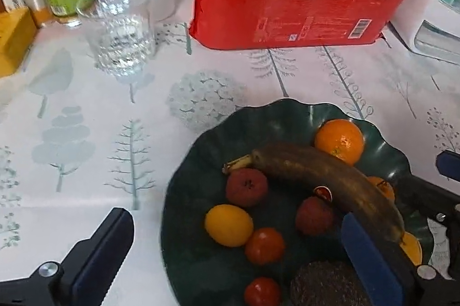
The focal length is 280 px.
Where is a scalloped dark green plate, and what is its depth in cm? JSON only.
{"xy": [209, 277], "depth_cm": 19.1}
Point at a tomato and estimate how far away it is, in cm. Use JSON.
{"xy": [265, 246], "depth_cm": 19.3}
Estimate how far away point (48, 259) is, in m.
0.189
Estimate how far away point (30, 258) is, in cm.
18.5
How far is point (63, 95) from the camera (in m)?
0.281
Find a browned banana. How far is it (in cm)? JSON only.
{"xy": [306, 165], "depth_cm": 21.9}
